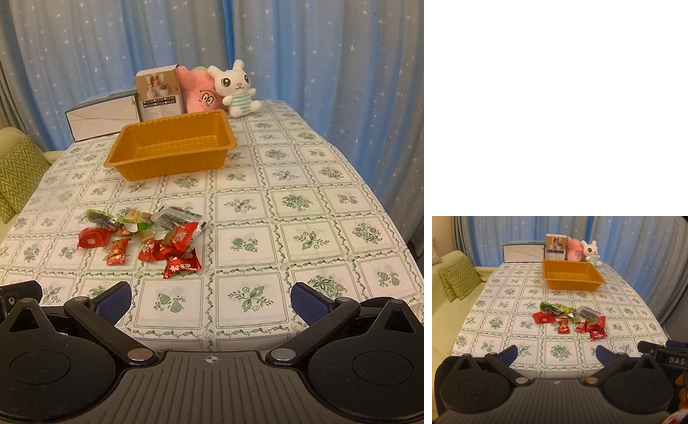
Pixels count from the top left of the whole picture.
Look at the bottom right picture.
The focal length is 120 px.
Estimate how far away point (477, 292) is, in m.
1.000
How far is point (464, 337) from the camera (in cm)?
28.7
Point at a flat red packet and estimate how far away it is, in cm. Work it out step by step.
Location: (544, 318)
Edge pixels: (533, 318), (554, 317)
Size in the image = sqrt((554 - 533)**2 + (318 - 317)**2) = 21 px
Physical size ~ 6.5 cm
Distance = focal length * physical size / size in the image = 120 * 6.5 / 21 = 37.1 cm
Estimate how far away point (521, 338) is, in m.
0.319
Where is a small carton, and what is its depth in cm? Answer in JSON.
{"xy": [556, 249], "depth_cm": 67.3}
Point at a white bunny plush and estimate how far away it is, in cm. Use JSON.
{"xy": [591, 253], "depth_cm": 67.5}
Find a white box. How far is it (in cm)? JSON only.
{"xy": [523, 253], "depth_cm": 66.2}
